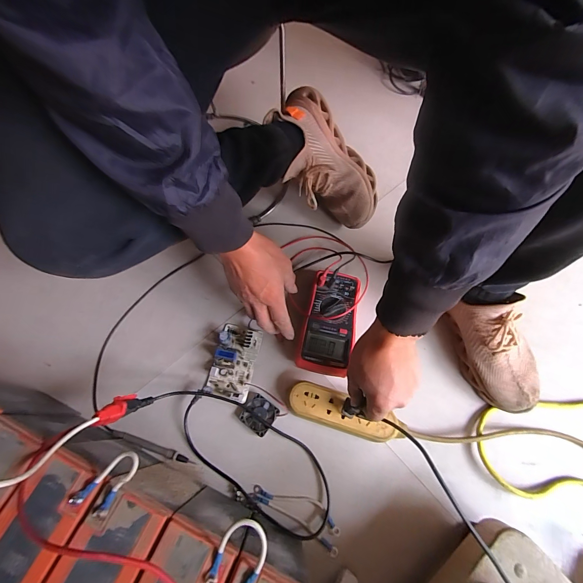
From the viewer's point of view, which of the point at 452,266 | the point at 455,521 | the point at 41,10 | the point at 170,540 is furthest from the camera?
the point at 455,521

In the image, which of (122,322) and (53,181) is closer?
(53,181)

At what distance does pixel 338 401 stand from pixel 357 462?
0.321 ft

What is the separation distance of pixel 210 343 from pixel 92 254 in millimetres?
264

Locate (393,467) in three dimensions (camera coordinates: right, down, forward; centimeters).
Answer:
(15.9, 27.3, 47.4)

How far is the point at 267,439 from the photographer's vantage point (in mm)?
484

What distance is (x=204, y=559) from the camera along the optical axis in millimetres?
290

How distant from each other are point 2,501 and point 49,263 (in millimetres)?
239

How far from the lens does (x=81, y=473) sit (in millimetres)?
315

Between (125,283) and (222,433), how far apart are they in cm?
31.9

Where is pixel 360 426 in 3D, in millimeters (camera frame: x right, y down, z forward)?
(104, 206, 465)

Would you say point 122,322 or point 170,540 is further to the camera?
point 122,322

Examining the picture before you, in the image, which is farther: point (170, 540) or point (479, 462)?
point (479, 462)

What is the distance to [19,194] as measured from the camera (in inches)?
11.07

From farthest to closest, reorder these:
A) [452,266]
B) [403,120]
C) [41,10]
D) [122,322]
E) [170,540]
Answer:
[403,120] > [122,322] > [170,540] > [452,266] > [41,10]

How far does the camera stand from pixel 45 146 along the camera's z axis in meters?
0.269

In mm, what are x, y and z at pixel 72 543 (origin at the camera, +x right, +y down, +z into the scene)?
(-209, 240, 291)

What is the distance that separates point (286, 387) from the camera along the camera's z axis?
0.516 metres

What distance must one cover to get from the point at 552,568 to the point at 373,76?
1022 millimetres

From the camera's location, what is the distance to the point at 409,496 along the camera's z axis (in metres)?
0.478

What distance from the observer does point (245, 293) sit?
0.416 meters

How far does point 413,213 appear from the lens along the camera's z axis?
27.3cm

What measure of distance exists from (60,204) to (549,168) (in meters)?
0.393
